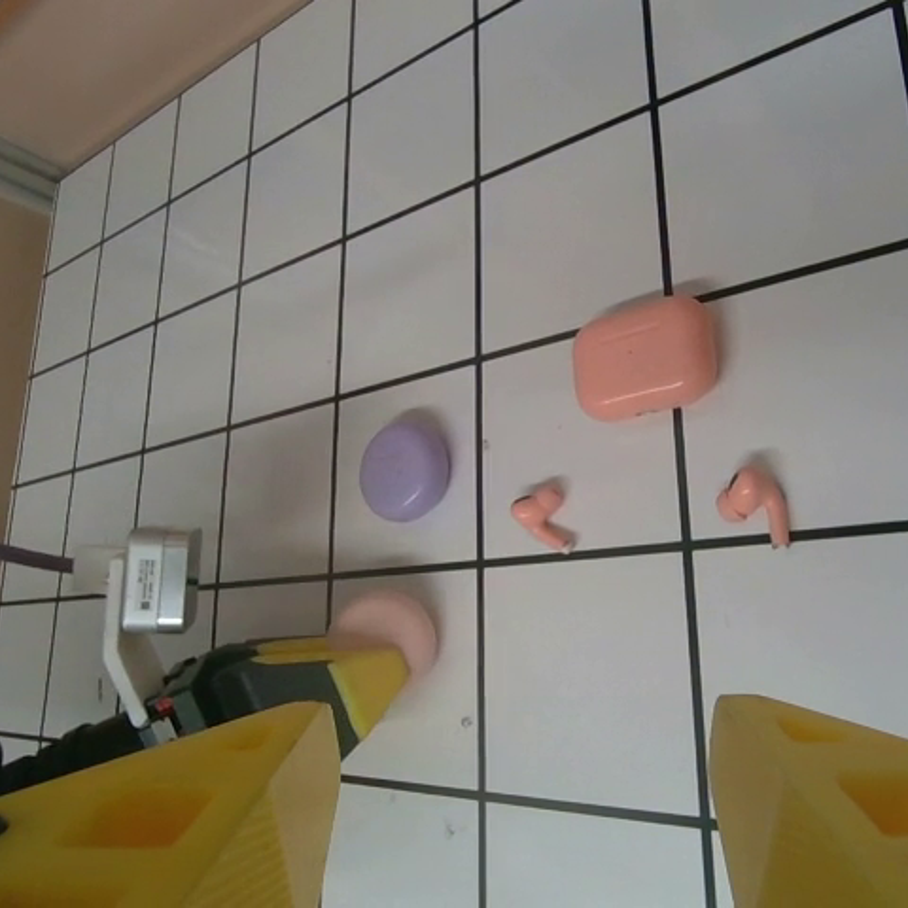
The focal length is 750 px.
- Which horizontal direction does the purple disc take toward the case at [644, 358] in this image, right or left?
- right
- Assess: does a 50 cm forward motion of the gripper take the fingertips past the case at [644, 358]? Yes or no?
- yes
